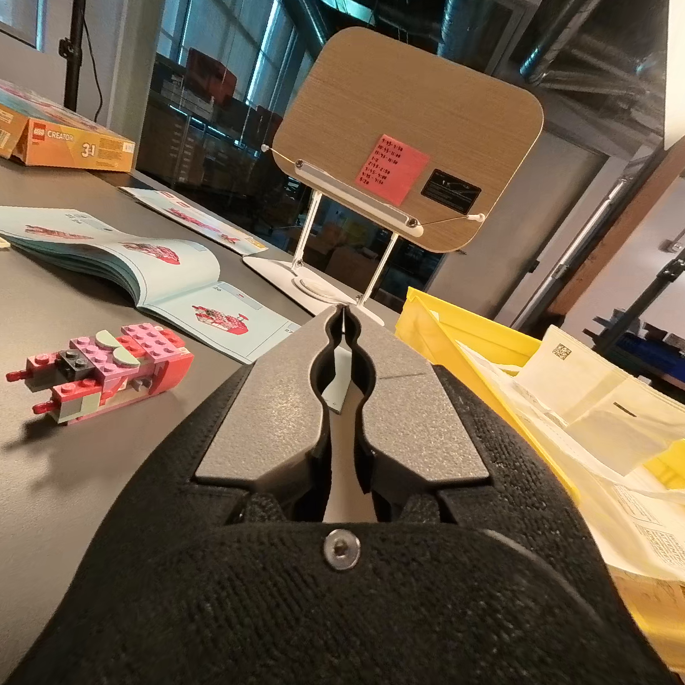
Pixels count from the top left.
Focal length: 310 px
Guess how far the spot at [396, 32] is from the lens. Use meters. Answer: Around 3.593 meters.
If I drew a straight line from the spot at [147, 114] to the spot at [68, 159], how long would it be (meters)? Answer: Around 3.639 meters.
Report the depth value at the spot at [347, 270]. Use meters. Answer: Around 2.931 meters.
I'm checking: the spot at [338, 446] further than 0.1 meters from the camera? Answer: Yep.
